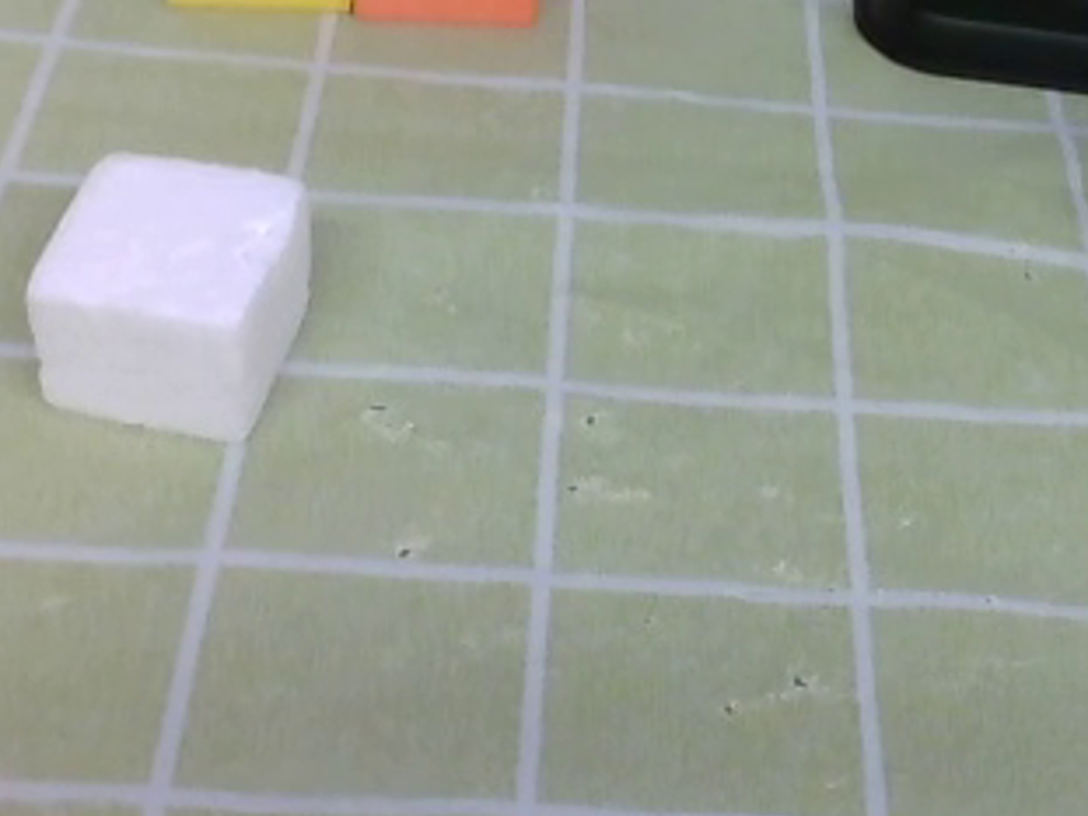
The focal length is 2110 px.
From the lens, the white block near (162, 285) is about 31.8 centimetres away.
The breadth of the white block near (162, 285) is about 4.2 centimetres.
